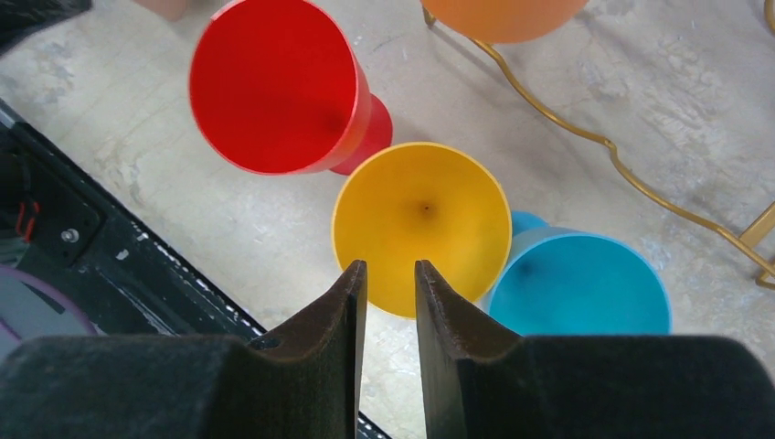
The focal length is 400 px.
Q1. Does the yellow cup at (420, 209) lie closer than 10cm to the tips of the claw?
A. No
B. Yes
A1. A. No

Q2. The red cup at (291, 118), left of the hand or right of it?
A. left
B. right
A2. A. left

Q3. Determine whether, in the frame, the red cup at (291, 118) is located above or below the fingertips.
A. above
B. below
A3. A. above

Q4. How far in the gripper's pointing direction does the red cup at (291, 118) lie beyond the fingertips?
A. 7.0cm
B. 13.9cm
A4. B. 13.9cm

